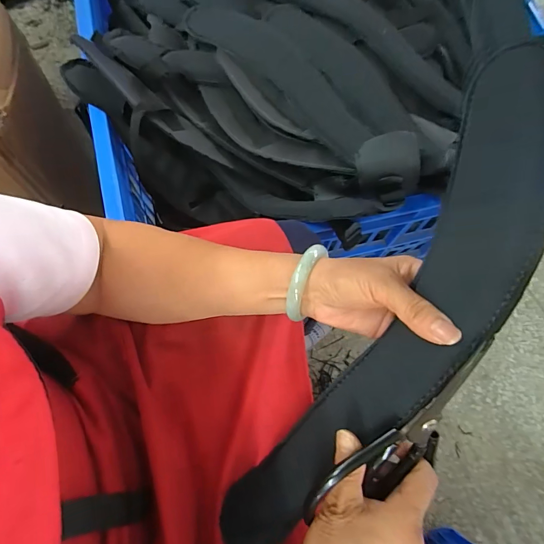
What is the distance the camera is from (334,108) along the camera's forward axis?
1.780 ft

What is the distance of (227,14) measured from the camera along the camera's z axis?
603mm

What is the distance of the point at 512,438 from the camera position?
75.7 cm

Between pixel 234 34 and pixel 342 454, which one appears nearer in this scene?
pixel 342 454

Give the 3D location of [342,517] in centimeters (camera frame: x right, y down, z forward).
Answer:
(4.9, 17.3, 24.7)

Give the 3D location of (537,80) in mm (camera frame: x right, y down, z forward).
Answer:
(179, -129, 258)

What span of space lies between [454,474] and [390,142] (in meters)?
0.689

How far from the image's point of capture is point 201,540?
0.980 feet

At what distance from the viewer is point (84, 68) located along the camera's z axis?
50.5 cm

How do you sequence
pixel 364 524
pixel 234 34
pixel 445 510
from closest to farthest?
pixel 364 524
pixel 234 34
pixel 445 510

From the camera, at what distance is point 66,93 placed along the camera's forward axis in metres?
1.062

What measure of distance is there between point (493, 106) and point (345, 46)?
1.320ft

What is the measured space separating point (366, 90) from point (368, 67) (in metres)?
0.054

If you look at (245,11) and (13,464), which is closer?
(13,464)

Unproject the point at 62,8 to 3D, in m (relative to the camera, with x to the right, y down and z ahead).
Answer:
(-0.666, -0.830, 1.159)

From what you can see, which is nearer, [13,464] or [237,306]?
[13,464]

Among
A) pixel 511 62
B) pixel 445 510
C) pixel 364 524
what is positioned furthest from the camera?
pixel 445 510

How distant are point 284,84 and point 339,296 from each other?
1.373 feet

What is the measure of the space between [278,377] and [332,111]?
39.4cm

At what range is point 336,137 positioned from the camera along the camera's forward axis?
532mm

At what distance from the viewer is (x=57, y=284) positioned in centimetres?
27.6

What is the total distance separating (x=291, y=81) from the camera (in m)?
0.565

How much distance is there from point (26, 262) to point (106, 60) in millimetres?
428
